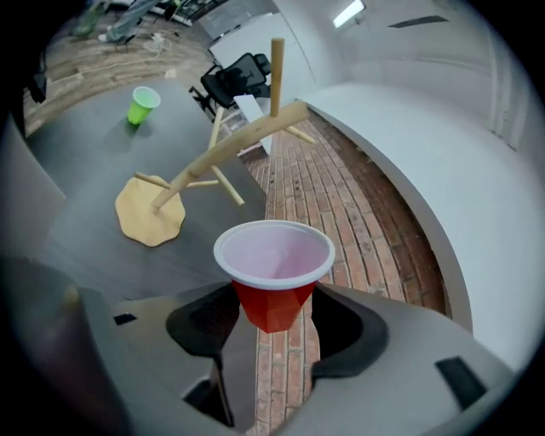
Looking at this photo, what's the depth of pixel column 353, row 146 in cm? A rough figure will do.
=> about 78 centimetres
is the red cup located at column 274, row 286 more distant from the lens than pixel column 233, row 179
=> no
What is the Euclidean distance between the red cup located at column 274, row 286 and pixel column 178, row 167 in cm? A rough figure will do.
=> about 42 centimetres
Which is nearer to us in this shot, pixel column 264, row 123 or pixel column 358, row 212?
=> pixel column 264, row 123
